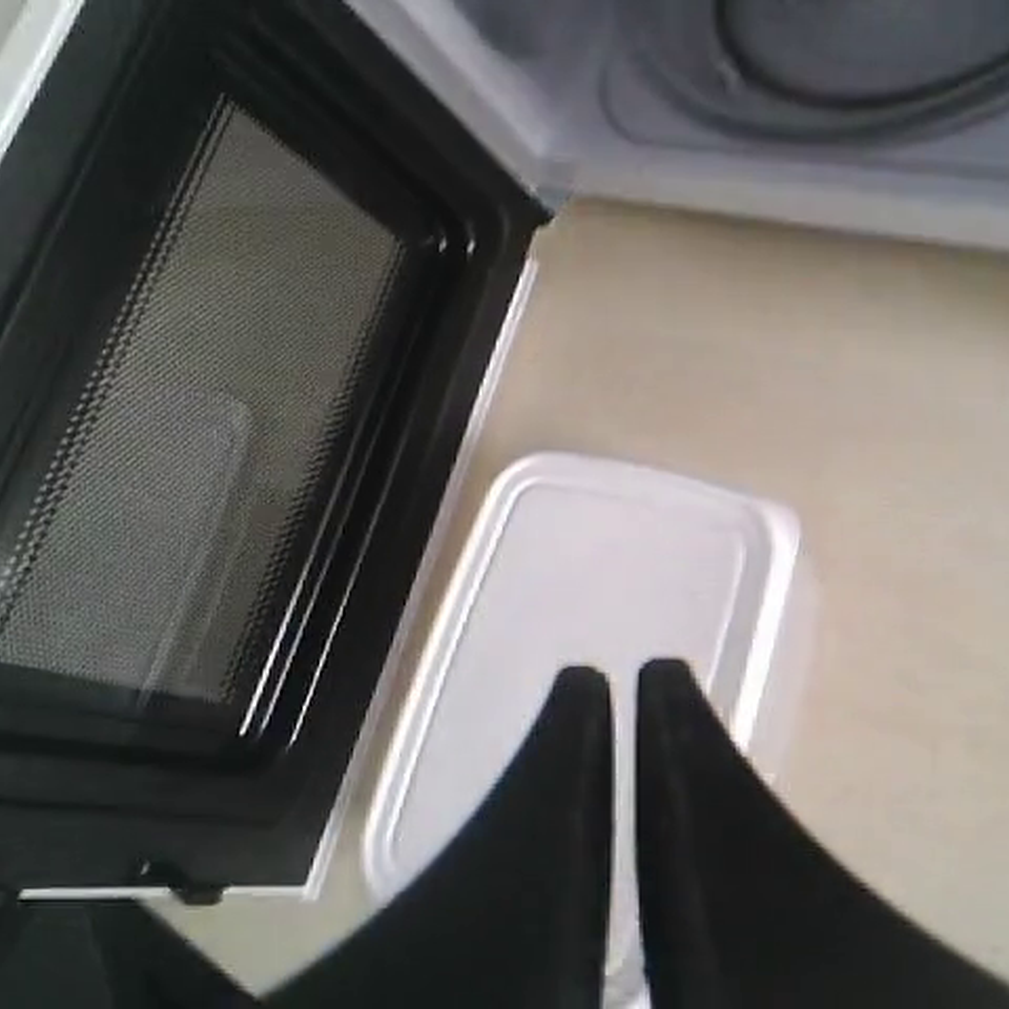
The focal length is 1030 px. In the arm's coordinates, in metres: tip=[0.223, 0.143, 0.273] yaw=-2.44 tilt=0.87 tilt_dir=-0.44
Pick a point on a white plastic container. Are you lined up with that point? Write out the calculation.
White plastic container: at (606, 566)
Spot straight below the gripper: (966, 857)
Error right in the picture ≈ -0.110 m
Error up in the picture ≈ 0.099 m
Picture right, in the arm's axes = (cos(yaw), sin(yaw)) = (cos(-2.44), sin(-2.44)) = (-0.764, -0.645)
Picture up, in the arm's axes = (-sin(yaw), cos(yaw)) = (0.645, -0.764)
Move = error right × picture right + error up × picture up = -0.110 × (-0.764, -0.645) + 0.099 × (0.645, -0.764) = (0.148, -0.005) m
Target = tip + move = (0.223, 0.143) + (0.148, -0.005) = (0.371, 0.138) m
Distance to move = √(0.148² + (-0.005)²) = 0.148 m
Lined up (within 0.02 m)? 0.148 ≥ 0.02, so no
